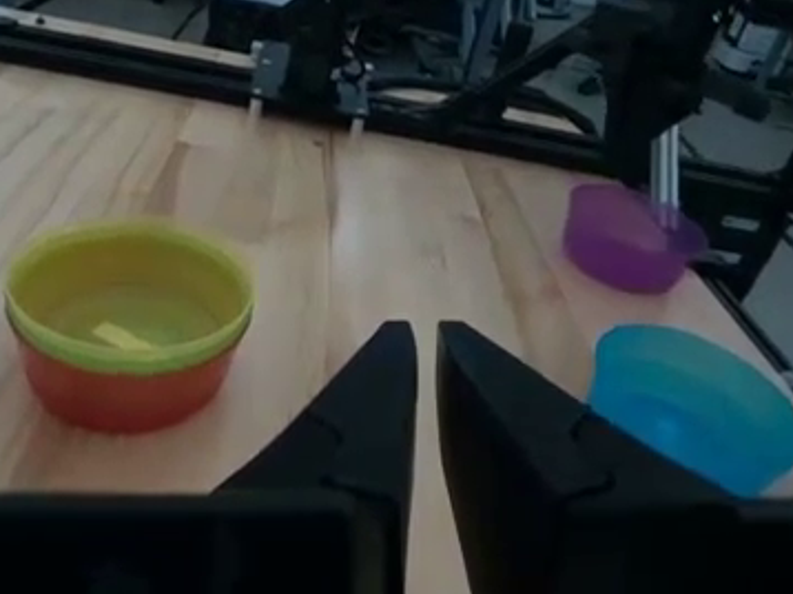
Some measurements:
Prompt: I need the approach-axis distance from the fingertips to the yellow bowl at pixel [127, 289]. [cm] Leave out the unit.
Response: 26.1

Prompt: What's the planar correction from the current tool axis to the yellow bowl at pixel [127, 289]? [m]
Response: 0.144 left, then 0.105 down

